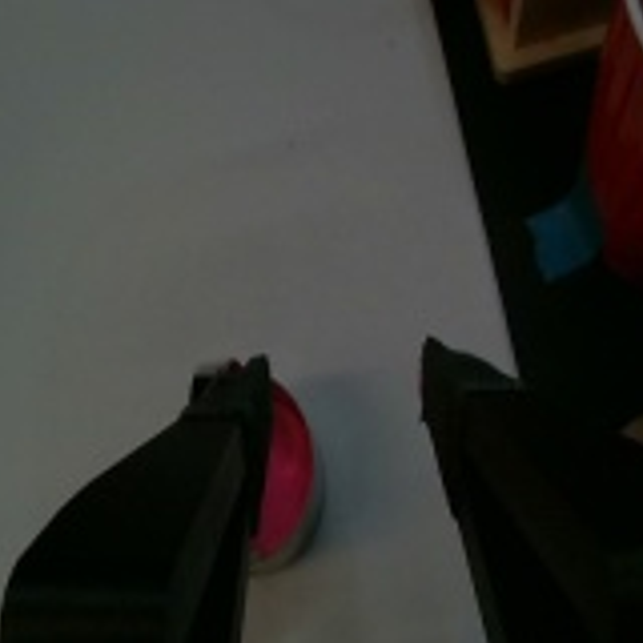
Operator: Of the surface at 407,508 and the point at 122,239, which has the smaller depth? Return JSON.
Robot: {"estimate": "surface at 407,508"}
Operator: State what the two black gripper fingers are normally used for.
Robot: They are normally used for grasping and holding objects.
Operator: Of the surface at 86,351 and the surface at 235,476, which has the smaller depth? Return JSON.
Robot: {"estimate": "surface at 235,476"}
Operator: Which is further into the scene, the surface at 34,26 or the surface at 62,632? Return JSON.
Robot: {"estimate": "surface at 34,26"}
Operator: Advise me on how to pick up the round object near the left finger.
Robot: Centre the gripper over it first, then close the fingers gently around its sides.
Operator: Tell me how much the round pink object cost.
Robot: I can't tell its price from a photo.
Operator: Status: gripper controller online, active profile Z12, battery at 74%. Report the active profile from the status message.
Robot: The active profile is Z12.
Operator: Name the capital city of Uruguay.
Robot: Montevideo
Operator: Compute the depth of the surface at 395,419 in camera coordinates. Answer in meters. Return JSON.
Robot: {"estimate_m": 0.255}
